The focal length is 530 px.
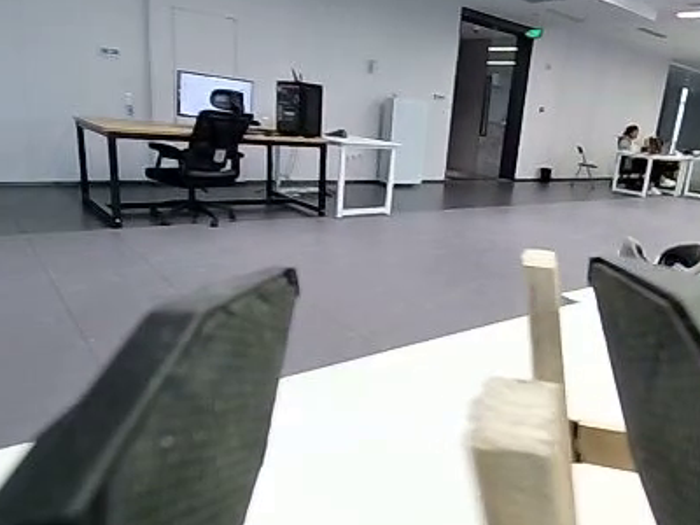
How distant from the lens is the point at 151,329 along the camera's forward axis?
0.071 meters

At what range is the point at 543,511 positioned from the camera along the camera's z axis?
12.7 centimetres

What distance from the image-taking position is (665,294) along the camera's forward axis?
68mm

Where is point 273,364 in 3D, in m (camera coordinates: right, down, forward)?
(-0.013, 0.017, 0.092)

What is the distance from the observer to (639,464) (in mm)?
78

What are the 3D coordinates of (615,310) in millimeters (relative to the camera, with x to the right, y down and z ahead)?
(44, 8, 83)

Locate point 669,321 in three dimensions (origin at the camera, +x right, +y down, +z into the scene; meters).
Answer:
(0.042, 0.008, 0.066)

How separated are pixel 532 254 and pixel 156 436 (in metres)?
0.137

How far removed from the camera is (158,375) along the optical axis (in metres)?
0.064

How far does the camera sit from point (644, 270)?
0.255 ft

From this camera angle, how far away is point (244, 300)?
8.1cm

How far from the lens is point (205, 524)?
70 mm

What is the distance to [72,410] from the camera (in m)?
0.062
